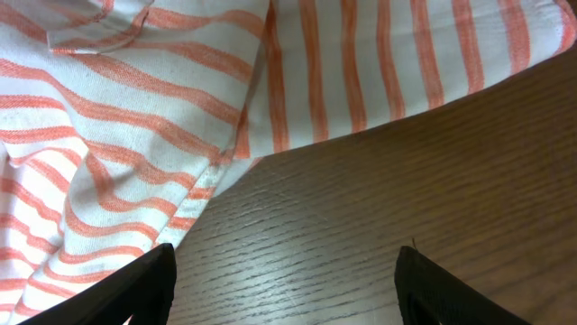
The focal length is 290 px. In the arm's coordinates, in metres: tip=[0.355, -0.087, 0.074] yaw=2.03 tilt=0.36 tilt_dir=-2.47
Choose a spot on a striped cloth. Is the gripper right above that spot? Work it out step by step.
Striped cloth: at (160, 89)
Going straight down, the gripper lands at: (297, 207)
Gap right in the image ≈ -0.066 m
Gap up in the image ≈ 0.065 m
Image right, in the arm's axes = (cos(yaw), sin(yaw)) = (cos(2.03), sin(2.03)) = (-0.443, 0.896)
Image up, in the arm's axes = (-sin(yaw), cos(yaw)) = (-0.896, -0.443)
Move = gap right × image right + gap up × image up = -0.066 × (-0.443, 0.896) + 0.065 × (-0.896, -0.443) = (-0.029, -0.088) m
New position = tip + move = (0.355, -0.087) + (-0.029, -0.088) = (0.326, -0.175) m
Distance to move = √((-0.029)² + (-0.088)²) = 0.093 m
Lined up (within 0.02 m)? 0.093 ≥ 0.02, so no
